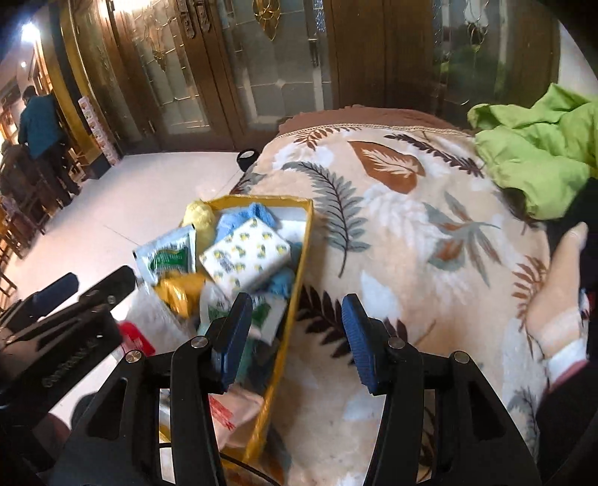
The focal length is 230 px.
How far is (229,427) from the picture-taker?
0.139 m

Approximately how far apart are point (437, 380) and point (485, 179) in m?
0.460

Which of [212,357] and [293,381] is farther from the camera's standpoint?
[293,381]

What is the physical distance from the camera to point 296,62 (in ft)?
2.561

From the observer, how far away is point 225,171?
1206mm

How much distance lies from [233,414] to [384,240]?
0.255m

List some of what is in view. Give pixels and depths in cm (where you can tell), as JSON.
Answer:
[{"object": "green jacket", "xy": [534, 157]}, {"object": "yellow-rimmed box", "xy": [305, 239], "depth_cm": 24.2}, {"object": "green-and-white packet", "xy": [168, 257], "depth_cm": 21.7}, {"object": "leaf-print blanket", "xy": [395, 232], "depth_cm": 28.0}]

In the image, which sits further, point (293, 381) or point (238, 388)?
point (293, 381)

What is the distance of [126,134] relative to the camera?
1607 millimetres

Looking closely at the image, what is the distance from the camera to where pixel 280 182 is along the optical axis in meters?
0.369

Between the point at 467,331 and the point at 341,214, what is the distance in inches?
8.94

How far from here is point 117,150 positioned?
175.0 centimetres

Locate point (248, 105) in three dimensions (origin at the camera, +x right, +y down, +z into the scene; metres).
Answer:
(-0.256, -0.742, 1.054)

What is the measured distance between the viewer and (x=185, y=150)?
4.923ft

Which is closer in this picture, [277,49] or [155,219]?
[277,49]

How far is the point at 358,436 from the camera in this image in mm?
156

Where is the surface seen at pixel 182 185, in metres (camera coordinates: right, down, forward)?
(-0.665, -0.343, 1.198)

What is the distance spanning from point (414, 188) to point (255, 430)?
14.41 inches
